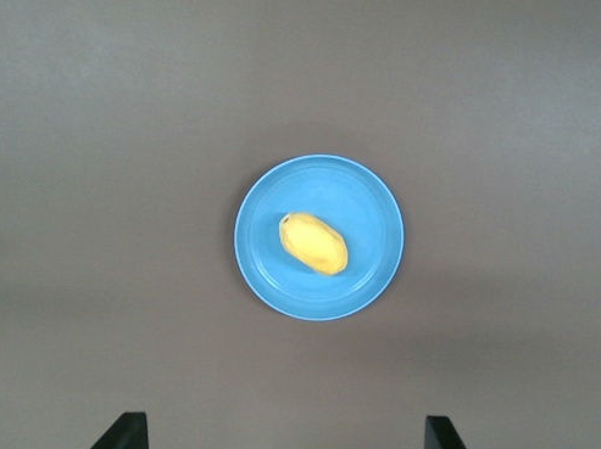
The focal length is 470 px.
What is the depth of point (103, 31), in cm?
51.3
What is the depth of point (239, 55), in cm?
52.8
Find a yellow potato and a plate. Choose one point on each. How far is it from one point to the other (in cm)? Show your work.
Yellow potato: at (309, 237), depth ~ 51.5 cm
Plate: at (330, 186), depth ~ 55.7 cm
Offset across the image ~ 6.7 cm
Depth offset = 55.7 - 51.5 = 4.2 cm
Total distance = sqrt(offset across the image**2 + depth offset**2) = sqrt(6.7**2 + 4.2**2) = 7.9 cm
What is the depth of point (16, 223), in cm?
55.1
